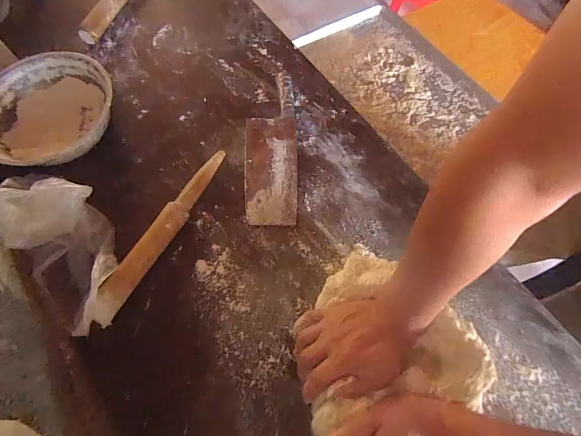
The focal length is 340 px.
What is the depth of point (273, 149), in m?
0.57
